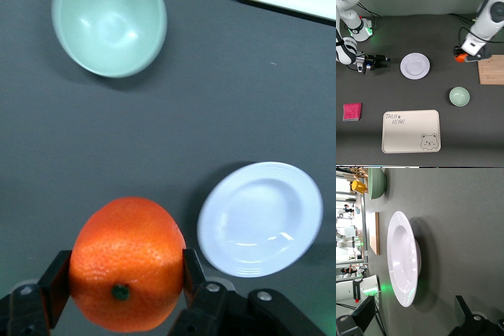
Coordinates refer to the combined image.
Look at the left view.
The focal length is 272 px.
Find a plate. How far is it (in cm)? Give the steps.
Position in the image: (261, 219)
Edge pixels: (201, 248), (319, 190)
Size in the image = sqrt((319 - 201)^2 + (248 - 190)^2) = 131 px
Physical size: about 22.6 cm
Distance from the camera = focal length * physical size / size in the image = 272 * 22.6 / 131 = 46.9 cm
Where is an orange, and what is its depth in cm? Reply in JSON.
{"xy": [127, 262], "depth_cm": 12.6}
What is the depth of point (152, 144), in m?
0.437
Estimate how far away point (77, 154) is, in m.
0.428
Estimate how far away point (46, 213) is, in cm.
45.0
